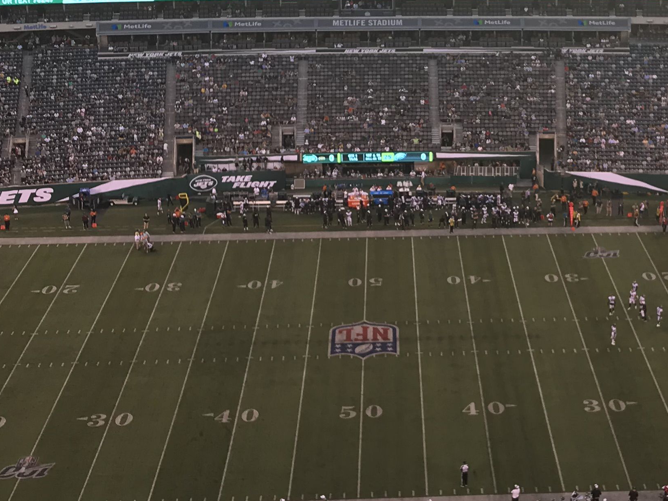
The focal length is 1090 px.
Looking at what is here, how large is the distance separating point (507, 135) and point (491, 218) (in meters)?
7.62

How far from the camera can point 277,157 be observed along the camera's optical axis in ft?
165

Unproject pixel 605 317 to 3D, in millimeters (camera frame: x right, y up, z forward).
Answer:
(9392, -2322, 36845)

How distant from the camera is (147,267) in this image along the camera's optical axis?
42.4 m

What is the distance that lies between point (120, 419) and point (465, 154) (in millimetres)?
23206

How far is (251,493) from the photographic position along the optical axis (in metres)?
29.1

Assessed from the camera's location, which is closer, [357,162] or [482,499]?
[482,499]

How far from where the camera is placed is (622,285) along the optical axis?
127 ft

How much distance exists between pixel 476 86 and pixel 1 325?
1041 inches

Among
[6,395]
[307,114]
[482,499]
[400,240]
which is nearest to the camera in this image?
[482,499]

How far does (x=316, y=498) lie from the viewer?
28.4m

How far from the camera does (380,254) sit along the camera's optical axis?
42747 millimetres

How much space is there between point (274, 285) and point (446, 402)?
10047 mm

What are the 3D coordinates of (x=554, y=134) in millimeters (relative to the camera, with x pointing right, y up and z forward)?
(10608, 5573, 51303)

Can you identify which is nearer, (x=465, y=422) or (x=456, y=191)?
(x=465, y=422)

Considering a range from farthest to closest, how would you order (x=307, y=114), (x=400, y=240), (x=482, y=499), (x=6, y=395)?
(x=307, y=114), (x=400, y=240), (x=6, y=395), (x=482, y=499)

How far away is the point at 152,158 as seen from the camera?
51.3 metres

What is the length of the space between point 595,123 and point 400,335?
2038 centimetres

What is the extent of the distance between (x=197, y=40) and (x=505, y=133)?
1803 cm

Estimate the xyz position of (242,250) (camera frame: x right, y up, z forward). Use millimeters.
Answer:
(-3493, 35, 43593)

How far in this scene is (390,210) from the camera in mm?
46235

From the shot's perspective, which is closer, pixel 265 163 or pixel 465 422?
pixel 465 422

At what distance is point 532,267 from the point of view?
4103 centimetres
